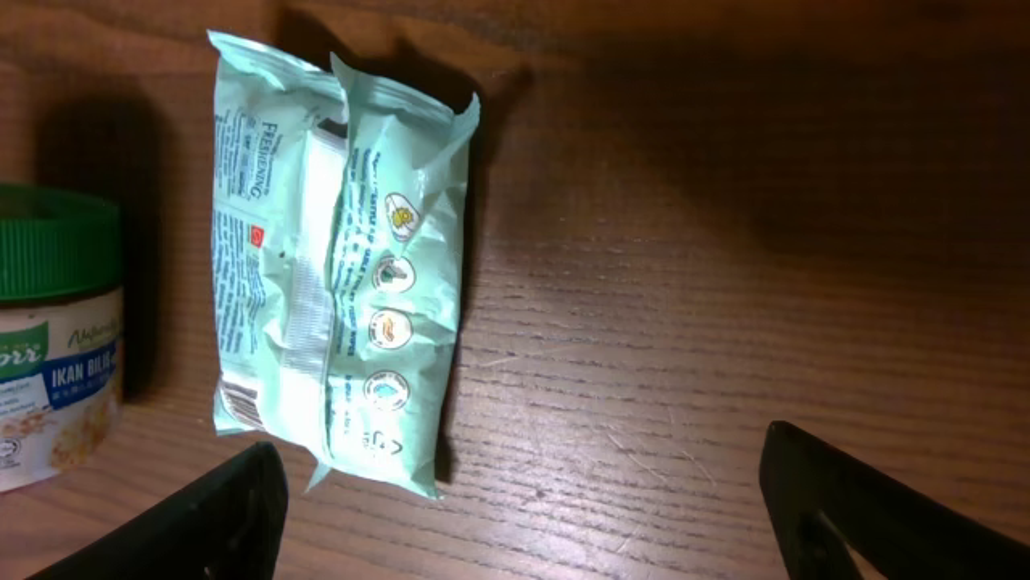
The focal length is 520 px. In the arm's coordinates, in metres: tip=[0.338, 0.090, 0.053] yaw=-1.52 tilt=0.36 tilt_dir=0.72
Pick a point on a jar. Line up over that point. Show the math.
Jar: at (58, 224)
Going straight down, the gripper lands at: (560, 373)
Error right in the picture ≈ -0.138 m
Error up in the picture ≈ 0.044 m
Picture right, in the arm's axes = (cos(yaw), sin(yaw)) = (cos(-1.52), sin(-1.52)) = (0.051, -0.999)
Picture up, in the arm's axes = (-sin(yaw), cos(yaw)) = (0.999, 0.051)
Move = error right × picture right + error up × picture up = -0.138 × (0.051, -0.999) + 0.044 × (0.999, 0.051) = (0.037, 0.140) m
Goal = tip + move = (0.338, 0.090) + (0.037, 0.140) = (0.375, 0.230) m
Distance to move = √(0.037² + 0.140²) = 0.145 m
Lined up already (within 0.02 m)? 0.145 ≥ 0.02, so no
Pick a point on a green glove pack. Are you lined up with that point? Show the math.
Green glove pack: at (341, 150)
Going straight down, the gripper lands at: (560, 373)
Error right in the picture ≈ -0.052 m
Error up in the picture ≈ 0.064 m
Picture right, in the arm's axes = (cos(yaw), sin(yaw)) = (cos(-1.52), sin(-1.52)) = (0.051, -0.999)
Picture up, in the arm's axes = (-sin(yaw), cos(yaw)) = (0.999, 0.051)
Move = error right × picture right + error up × picture up = -0.052 × (0.051, -0.999) + 0.064 × (0.999, 0.051) = (0.061, 0.055) m
Goal = tip + move = (0.338, 0.090) + (0.061, 0.055) = (0.399, 0.145) m
Distance to move = √(0.061² + 0.055²) = 0.082 m
Lined up (within 0.02 m)? 0.082 ≥ 0.02, so no
